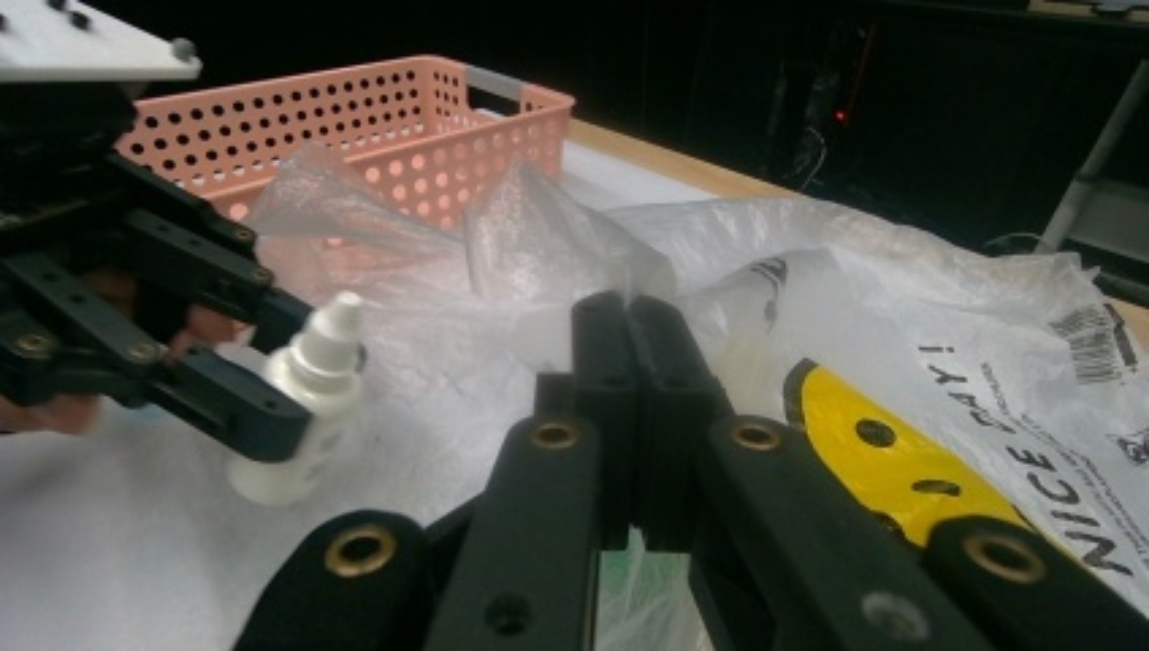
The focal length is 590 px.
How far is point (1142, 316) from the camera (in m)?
0.358
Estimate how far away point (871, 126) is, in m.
1.734
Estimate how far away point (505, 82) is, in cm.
45.9
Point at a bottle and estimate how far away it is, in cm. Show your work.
Location: (312, 367)
Endpoints: (265, 377), (345, 417)
Size in the image = √((345 - 265)² + (417 - 377)²) = 89 px
Actual size ≈ 2.6 cm
Depth = focal length · actual size / size in the image = 590 · 2.6 / 89 = 17.2 cm
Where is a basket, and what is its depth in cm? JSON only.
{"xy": [429, 120], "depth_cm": 56.1}
